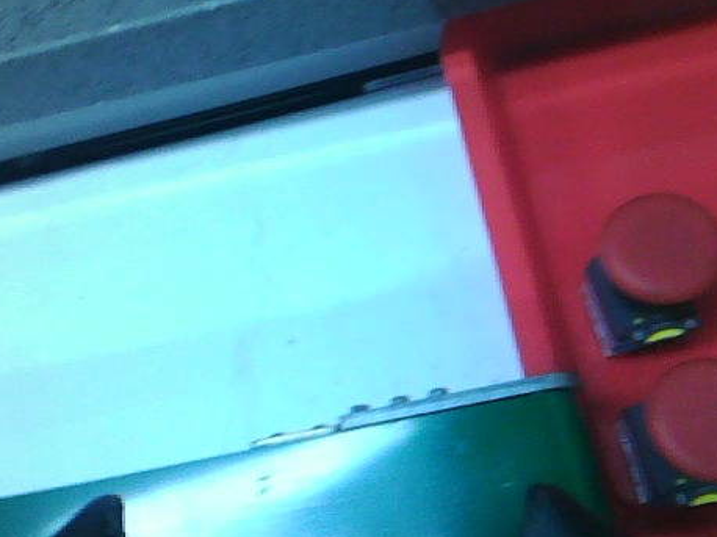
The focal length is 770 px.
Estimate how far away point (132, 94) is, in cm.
33.9
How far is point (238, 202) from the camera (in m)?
0.377
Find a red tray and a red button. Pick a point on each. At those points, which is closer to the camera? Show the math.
Red tray: at (703, 107), depth: about 33.7 cm
Red button: at (661, 251), depth: about 24.8 cm
Compare the depths: 24.8 < 33.7
Closer to the camera: red button
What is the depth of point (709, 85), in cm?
34.0
